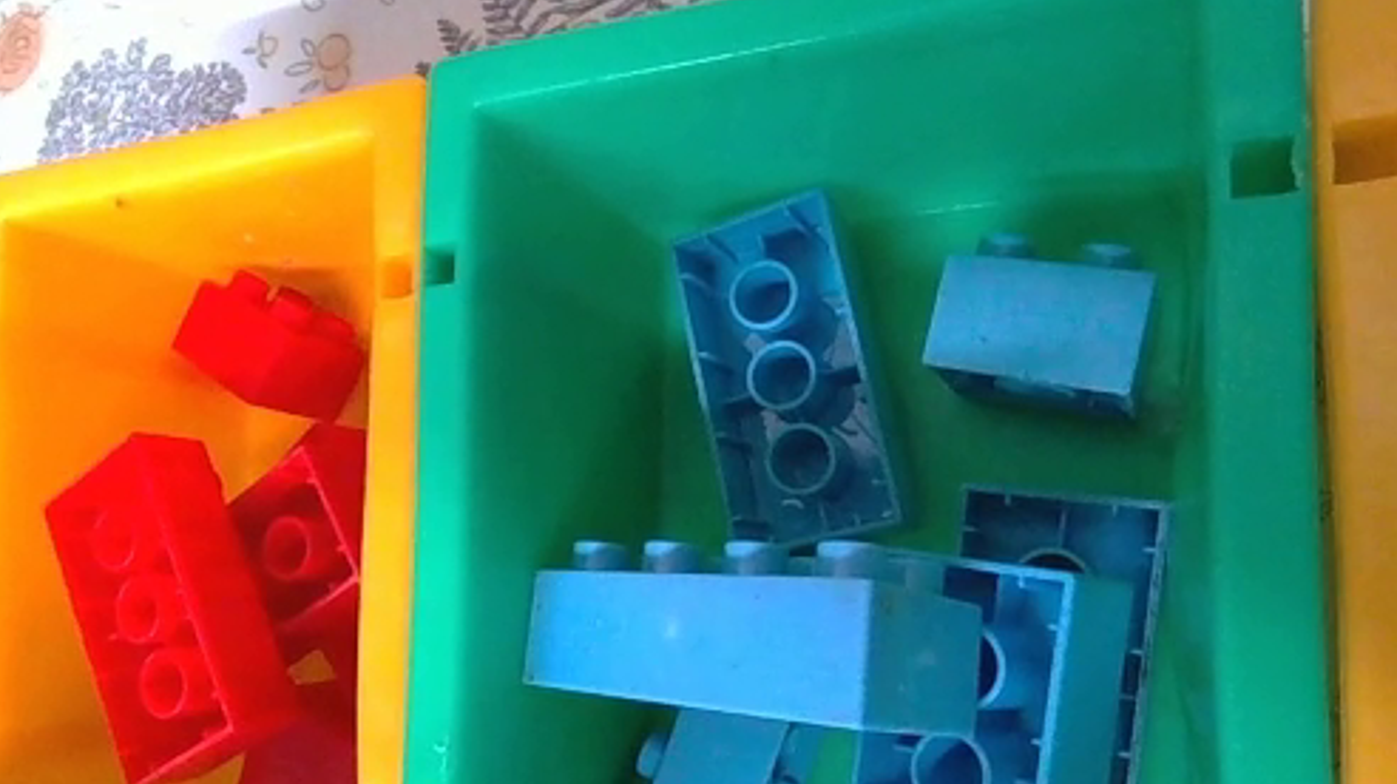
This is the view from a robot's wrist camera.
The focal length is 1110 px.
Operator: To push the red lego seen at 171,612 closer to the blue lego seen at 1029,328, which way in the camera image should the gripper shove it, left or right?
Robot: right
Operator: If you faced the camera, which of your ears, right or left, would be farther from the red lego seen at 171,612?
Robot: left
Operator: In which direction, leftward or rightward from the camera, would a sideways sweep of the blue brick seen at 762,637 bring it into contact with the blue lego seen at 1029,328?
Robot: rightward
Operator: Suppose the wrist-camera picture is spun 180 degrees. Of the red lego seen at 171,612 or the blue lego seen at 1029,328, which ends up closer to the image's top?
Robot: the red lego
